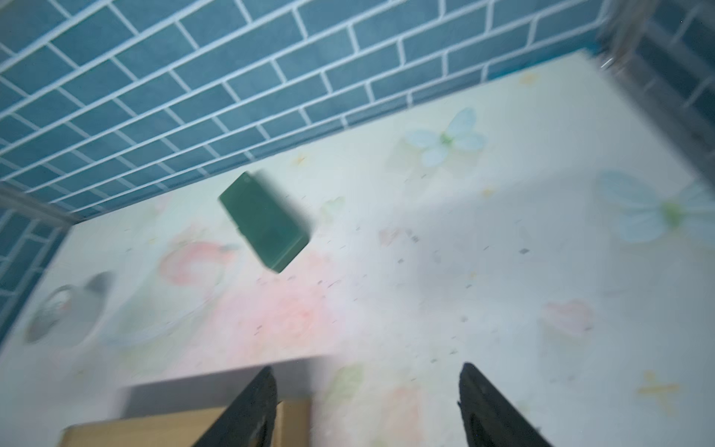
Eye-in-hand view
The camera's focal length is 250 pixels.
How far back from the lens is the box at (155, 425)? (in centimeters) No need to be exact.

25cm

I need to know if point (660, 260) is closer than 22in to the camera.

Yes

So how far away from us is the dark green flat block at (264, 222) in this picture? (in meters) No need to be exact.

0.38m

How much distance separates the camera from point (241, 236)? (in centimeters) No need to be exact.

42cm

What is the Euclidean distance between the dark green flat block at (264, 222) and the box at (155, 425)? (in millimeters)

239mm

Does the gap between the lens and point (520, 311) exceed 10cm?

Yes

